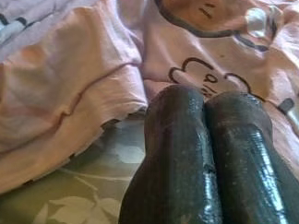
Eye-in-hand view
- Which object, the surface at (191, 66) or the surface at (230, 109), has more distance to the camera?
- The surface at (191, 66).
- In this picture, how far from the camera is the blanket at (154, 25) in inches?
- 17.6 inches.
- Depth reading at the surface at (154, 35) in inches?
- 17.4 inches.
- Give me the depth of the surface at (57, 114). Use inches.
- 15.2 inches.
- How far back from the lens is the surface at (244, 3) in inches?
- 17.8 inches.
